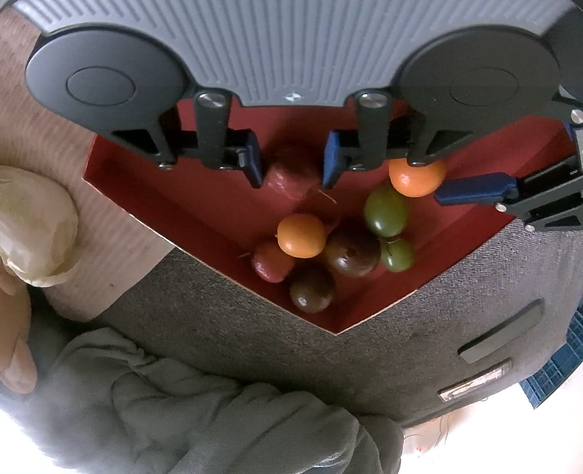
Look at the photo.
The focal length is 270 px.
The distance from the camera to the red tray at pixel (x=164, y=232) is 6 inches.
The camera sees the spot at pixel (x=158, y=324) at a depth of 11 inches.
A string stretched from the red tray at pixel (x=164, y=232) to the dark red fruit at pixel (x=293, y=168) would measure 4 inches.
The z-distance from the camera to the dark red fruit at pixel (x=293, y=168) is 5 inches.
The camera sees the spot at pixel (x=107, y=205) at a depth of 7 inches.
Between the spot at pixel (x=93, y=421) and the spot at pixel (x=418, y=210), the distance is 17 inches.
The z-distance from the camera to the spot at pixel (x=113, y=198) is 6 inches.
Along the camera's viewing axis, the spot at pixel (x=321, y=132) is 6 inches out.
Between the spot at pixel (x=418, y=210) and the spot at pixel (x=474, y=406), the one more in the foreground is the spot at pixel (x=418, y=210).
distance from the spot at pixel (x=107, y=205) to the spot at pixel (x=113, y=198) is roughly 2 inches
